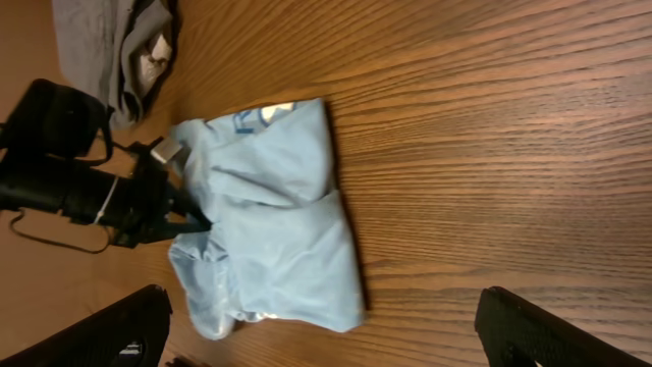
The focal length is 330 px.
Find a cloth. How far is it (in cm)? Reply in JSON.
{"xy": [266, 268], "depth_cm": 32.6}
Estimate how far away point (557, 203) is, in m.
0.20
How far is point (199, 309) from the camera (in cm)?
40.7
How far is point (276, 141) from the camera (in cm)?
31.1
